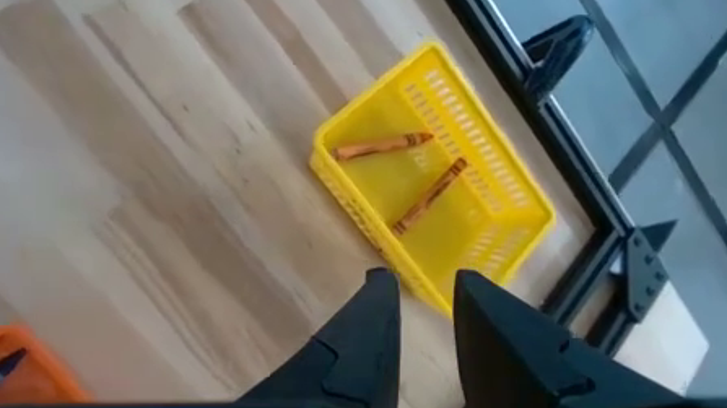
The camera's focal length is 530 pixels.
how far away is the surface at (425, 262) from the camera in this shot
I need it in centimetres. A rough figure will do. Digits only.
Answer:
38
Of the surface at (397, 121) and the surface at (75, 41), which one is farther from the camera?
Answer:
surface at (397, 121)
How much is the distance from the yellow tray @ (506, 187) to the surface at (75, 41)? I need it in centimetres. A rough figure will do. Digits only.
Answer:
29
